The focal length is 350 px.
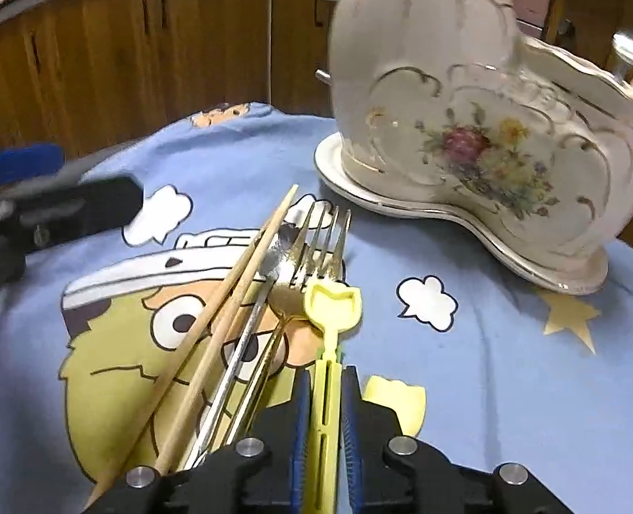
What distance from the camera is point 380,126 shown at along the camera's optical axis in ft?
0.493

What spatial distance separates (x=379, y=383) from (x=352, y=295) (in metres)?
0.042

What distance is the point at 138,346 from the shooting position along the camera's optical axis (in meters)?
0.134

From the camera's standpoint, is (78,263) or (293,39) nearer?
(78,263)

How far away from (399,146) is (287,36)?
42.36 inches

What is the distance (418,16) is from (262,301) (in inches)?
5.36

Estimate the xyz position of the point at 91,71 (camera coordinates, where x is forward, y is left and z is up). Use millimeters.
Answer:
(918, 768, 664)

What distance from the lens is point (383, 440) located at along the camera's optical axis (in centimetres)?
7.8

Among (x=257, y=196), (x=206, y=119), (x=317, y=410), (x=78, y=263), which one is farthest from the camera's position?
(x=206, y=119)

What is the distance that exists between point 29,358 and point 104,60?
123.1 centimetres

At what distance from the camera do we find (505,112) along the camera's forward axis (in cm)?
12.1

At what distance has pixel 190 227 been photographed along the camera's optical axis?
18.8 centimetres

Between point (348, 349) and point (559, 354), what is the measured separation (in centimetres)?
10.4

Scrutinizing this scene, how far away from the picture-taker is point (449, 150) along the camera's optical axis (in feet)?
0.477

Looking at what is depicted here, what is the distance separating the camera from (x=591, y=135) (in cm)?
9.9

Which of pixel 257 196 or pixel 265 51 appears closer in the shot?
pixel 257 196

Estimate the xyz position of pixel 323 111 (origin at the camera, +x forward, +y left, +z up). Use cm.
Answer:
(92.9, -1.8, 40.7)

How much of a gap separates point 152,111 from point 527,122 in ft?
4.373

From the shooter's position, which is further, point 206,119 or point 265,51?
point 265,51

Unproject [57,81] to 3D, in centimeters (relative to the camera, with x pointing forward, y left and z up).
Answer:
(87.1, 89.2, 63.8)

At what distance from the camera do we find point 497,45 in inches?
4.44

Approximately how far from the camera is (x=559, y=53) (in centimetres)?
9.6

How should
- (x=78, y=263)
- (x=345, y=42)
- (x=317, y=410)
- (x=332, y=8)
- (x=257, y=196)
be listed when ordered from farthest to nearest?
(x=332, y=8) > (x=257, y=196) > (x=78, y=263) > (x=345, y=42) > (x=317, y=410)
